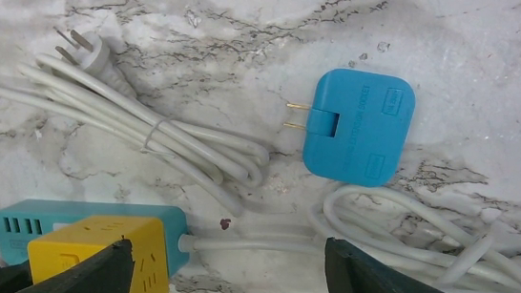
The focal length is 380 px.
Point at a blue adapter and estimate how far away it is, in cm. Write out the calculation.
Location: (359, 128)
Endpoints: (343, 181), (371, 73)
Size in the image = √((371 − 343)² + (181 − 73)²) = 112 px
Actual size ≈ 6.4 cm
Distance from the camera = focal length × actual size / size in the image = 380 × 6.4 / 112 = 21.7 cm
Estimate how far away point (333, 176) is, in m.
0.230
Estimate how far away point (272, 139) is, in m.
0.251
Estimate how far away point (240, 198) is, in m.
0.269
